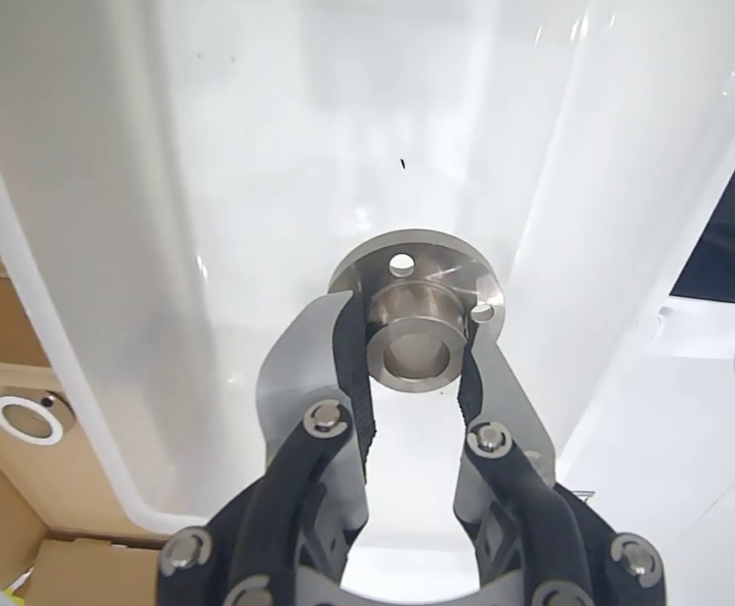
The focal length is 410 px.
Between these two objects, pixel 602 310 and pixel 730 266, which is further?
pixel 730 266

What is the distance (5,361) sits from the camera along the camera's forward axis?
7.63 inches

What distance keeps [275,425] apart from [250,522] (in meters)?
0.023

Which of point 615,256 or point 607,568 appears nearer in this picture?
point 607,568

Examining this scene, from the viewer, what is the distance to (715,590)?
1903 millimetres

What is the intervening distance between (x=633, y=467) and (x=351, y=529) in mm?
1663

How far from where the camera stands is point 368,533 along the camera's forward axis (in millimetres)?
208

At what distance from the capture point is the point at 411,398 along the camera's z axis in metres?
0.280

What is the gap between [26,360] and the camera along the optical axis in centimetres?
19.5

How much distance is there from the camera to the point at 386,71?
0.591 feet

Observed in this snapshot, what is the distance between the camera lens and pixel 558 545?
0.206 feet

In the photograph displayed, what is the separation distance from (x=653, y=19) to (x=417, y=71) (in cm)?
9.8

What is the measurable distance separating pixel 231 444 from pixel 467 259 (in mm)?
204

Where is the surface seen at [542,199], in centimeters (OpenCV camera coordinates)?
(8.8, -5.2, 20.3)

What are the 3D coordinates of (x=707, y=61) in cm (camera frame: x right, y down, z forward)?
(10.7, -7.7, 12.0)

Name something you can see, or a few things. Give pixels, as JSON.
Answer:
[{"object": "metal flanged bushing", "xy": [423, 266]}, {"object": "clear plastic tray", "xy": [46, 137]}]

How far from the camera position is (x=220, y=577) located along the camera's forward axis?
7.0 cm

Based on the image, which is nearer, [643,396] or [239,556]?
[239,556]
